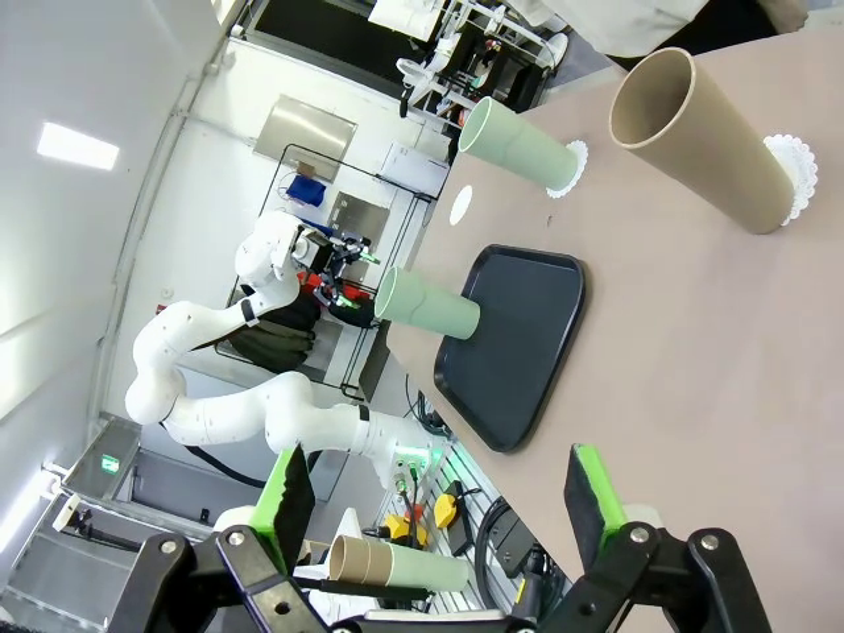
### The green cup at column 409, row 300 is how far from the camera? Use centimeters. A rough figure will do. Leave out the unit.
72

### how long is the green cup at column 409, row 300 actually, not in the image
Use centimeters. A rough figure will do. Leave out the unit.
17

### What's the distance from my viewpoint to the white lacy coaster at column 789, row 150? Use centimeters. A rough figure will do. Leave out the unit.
31

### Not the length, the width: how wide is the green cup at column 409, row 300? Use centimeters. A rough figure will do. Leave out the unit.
7

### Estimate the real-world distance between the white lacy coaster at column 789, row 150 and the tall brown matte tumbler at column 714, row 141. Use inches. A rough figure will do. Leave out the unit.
6

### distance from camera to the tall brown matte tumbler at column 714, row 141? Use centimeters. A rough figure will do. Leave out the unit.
25

